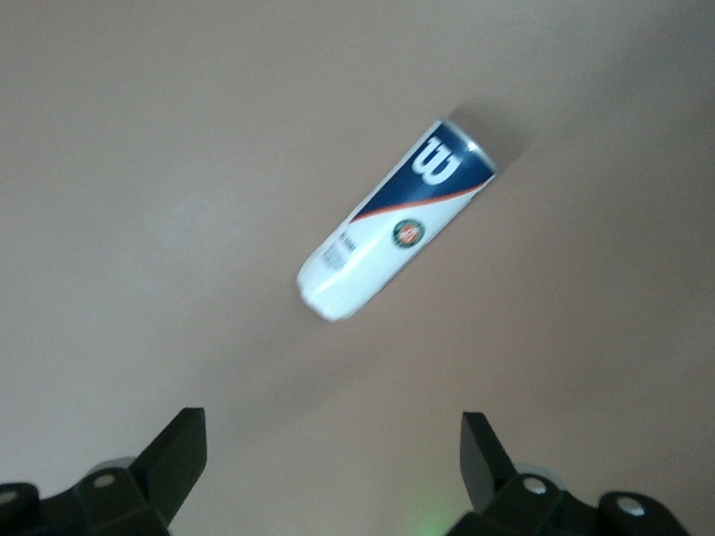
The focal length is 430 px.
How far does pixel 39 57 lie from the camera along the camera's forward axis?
431mm

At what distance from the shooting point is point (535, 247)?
0.452 m

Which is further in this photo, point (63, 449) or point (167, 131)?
point (63, 449)

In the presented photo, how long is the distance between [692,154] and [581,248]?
0.424 ft

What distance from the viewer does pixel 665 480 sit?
53.5cm

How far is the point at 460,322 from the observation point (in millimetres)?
487

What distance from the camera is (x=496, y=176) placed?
1.419 feet

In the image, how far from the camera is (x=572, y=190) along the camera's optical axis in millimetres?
431

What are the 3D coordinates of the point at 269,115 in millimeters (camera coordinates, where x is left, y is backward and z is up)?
(91, -431, 157)

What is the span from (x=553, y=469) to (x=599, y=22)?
0.500m

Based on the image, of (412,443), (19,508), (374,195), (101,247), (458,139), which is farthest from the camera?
(412,443)

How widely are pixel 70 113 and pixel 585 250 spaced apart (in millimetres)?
556

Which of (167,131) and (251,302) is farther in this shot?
(251,302)

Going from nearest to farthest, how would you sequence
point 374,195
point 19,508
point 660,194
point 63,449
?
point 19,508 < point 374,195 < point 660,194 < point 63,449

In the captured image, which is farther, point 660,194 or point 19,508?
point 660,194

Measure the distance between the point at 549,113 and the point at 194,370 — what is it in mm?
491

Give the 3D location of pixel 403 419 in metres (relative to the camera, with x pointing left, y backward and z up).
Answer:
(-0.054, -0.537, -0.182)

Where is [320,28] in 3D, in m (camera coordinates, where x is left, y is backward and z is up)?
(0.038, -0.401, 0.228)

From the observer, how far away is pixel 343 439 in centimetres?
55.6

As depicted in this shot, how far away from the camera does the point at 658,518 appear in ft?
0.317

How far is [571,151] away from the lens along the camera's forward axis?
41.8 cm

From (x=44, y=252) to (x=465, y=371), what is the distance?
1.685 ft

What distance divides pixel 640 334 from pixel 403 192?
32.0 centimetres
